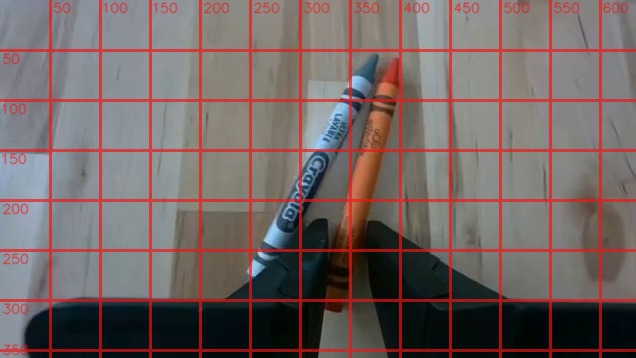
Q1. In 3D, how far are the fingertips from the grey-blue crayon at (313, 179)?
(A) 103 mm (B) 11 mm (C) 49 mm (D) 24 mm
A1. D

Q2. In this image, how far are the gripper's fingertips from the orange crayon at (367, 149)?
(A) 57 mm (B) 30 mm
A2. B

